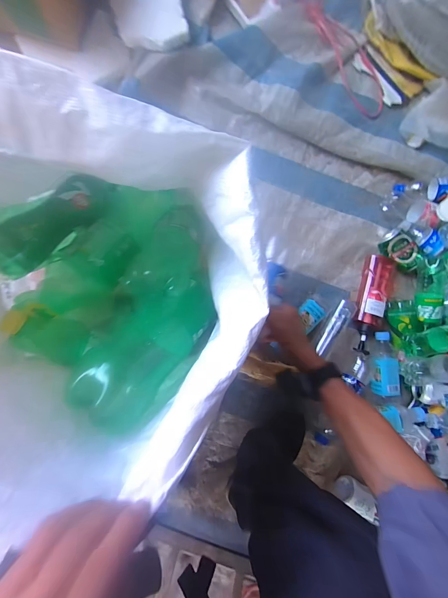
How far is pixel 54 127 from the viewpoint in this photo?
0.231 m

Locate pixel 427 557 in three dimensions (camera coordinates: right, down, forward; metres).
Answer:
(0.172, 0.219, 0.240)

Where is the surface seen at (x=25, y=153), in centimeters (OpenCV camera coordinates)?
(-16.8, -12.3, 23.9)

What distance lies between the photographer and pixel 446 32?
65.7cm

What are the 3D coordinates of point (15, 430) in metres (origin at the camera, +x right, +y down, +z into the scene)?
(-0.216, 0.137, 0.294)

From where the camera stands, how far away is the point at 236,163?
254 millimetres

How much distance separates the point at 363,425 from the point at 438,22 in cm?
90.9

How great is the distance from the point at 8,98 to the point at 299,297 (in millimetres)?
651

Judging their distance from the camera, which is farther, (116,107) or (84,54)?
(84,54)

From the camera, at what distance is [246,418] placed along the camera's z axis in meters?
0.668

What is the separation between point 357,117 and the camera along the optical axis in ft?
2.619

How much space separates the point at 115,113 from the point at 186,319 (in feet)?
0.870

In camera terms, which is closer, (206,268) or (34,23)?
(206,268)

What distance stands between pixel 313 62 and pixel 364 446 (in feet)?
2.910

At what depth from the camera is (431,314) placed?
694mm

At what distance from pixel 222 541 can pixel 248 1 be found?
4.407 ft

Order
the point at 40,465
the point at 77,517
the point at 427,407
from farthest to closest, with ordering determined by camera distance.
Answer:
the point at 427,407 > the point at 40,465 > the point at 77,517

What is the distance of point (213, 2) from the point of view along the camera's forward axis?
2.407ft

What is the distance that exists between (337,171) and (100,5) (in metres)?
0.721

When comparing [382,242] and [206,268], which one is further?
[382,242]

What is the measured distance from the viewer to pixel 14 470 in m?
0.257

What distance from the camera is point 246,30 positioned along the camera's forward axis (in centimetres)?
72.9

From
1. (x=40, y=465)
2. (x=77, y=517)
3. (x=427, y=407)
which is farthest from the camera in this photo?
(x=427, y=407)
